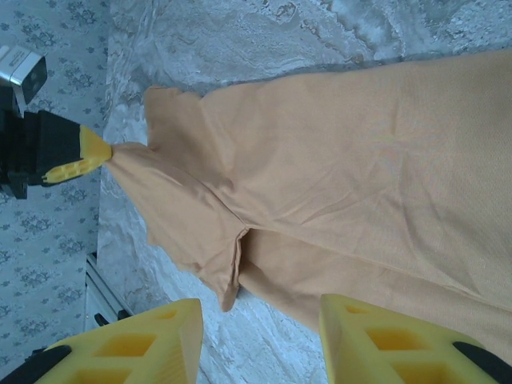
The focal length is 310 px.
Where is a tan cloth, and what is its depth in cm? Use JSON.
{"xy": [379, 167], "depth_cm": 20.7}
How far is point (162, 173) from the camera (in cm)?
30.9
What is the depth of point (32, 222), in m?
0.599
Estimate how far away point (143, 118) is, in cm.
45.9
